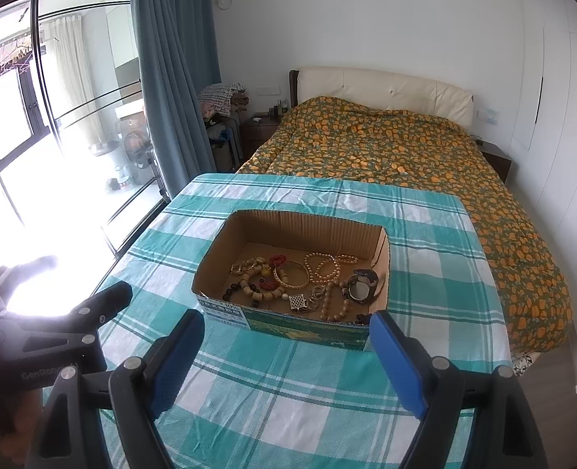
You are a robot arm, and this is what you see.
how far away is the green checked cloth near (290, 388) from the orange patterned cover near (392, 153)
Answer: 61.7 inches
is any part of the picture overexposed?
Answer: yes, the left side by the glass door
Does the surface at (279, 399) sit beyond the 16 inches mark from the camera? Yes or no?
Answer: no
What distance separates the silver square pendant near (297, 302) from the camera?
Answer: 16.0 inches
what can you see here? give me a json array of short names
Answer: ["cardboard box", "beaded jewelry", "checked cloth", "bed", "patterned bed cover", "headboard", "curtain", "glass door", "gripper arms"]
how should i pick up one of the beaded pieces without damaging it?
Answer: grip it gently and lift it slowly so it doesn't snag on the others and snap its string.
